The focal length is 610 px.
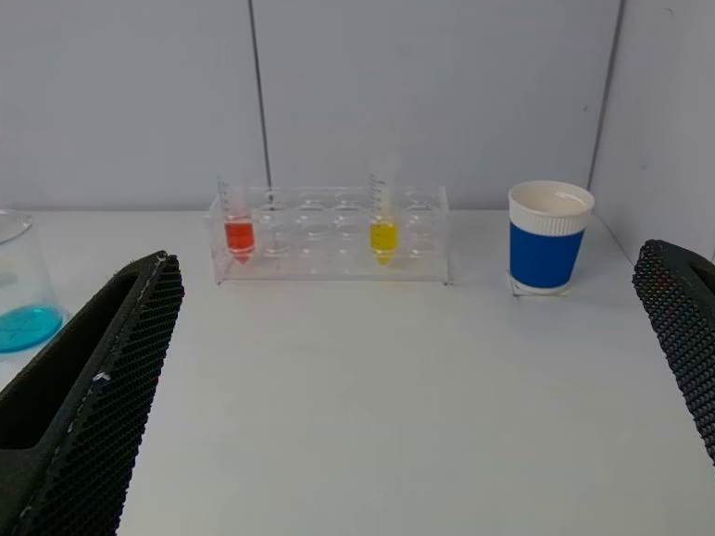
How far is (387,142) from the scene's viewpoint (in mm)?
727

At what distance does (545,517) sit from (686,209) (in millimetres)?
298

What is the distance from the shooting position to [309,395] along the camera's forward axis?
1.522ft

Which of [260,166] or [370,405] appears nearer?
[370,405]

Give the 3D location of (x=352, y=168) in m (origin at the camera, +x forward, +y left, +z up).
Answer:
(0.745, 0.006, 0.121)

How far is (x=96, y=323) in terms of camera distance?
10.2cm

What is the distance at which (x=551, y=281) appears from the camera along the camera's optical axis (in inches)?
22.24

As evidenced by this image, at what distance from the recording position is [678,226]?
52.3 cm

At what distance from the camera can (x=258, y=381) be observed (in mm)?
481

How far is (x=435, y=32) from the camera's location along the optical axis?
0.665 m

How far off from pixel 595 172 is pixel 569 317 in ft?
0.874

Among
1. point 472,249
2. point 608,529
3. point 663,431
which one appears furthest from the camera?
point 472,249

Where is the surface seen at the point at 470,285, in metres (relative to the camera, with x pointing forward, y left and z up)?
(0.595, -0.112, -0.018)

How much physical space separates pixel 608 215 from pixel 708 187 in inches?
8.67

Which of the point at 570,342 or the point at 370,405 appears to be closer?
the point at 370,405

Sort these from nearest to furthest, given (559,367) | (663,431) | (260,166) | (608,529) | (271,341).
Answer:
(608,529), (663,431), (559,367), (271,341), (260,166)

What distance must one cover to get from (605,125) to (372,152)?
0.890 ft

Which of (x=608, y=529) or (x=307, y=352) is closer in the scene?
(x=608, y=529)

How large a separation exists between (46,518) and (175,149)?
0.716 metres

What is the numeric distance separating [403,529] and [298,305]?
262 millimetres

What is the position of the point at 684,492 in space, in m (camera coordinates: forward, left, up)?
(0.375, -0.209, -0.143)

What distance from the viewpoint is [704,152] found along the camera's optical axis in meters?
0.479

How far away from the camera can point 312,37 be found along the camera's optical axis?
0.671m
